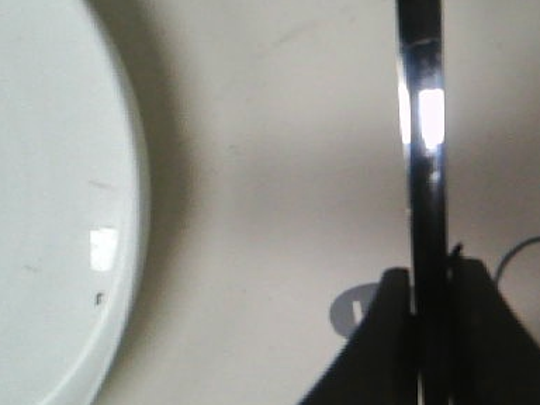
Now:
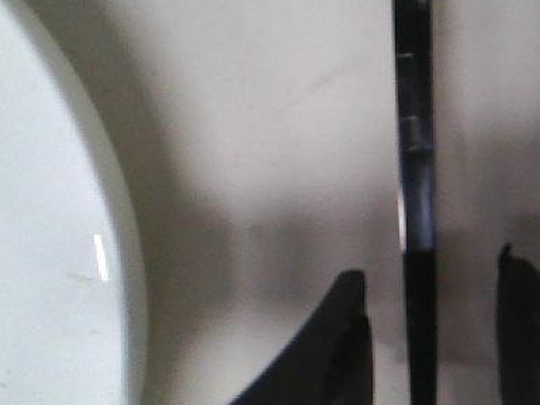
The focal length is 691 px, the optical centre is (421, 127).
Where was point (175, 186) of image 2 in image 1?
[173, 116]
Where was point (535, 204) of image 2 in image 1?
hidden
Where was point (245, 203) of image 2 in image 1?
[225, 128]
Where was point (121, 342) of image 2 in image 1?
[131, 229]
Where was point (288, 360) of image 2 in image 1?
on the gripper
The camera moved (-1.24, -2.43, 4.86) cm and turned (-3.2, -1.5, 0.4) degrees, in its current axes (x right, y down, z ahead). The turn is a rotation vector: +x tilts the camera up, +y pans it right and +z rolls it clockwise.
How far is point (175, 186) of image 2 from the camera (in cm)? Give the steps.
Match in image 1: (173, 116)
Lens distortion: small
Corrected for the turn = (173, 116) rotated by (3.2, 1.5, -0.4) degrees = (192, 79)
Parallax in y = 79 - 186 = -107 px
Pixels from centre = 79 - 127 = -48 px
Depth = (focal length * move down - pixels from centre * move ahead) / parallax = (691 * (-2.43) - (-48) * 4.86) / (-107) = (-1679.13 - (-233.28)) / (-107) = -1445.85 / (-107) = 13.5 cm
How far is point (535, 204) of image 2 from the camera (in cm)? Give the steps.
Match in image 1: hidden, so can't triangulate
Estimated depth: about 12.7 cm
